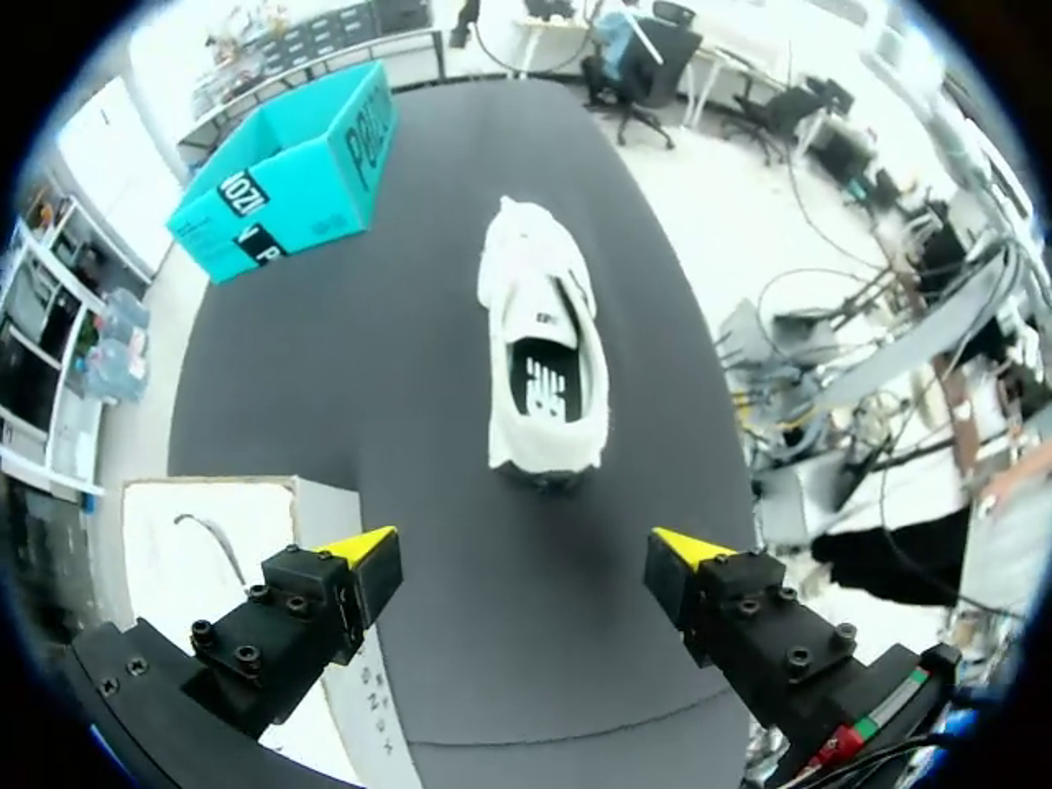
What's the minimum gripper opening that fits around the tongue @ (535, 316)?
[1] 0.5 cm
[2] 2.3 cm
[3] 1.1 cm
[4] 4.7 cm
4
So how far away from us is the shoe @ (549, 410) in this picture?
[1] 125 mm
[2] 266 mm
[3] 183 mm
2
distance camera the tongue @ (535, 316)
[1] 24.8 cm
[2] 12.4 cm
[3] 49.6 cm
1
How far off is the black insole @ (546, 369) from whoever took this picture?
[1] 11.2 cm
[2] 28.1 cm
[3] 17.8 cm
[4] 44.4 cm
2
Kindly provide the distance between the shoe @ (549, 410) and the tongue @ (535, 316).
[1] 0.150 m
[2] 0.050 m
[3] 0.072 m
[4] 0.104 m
3
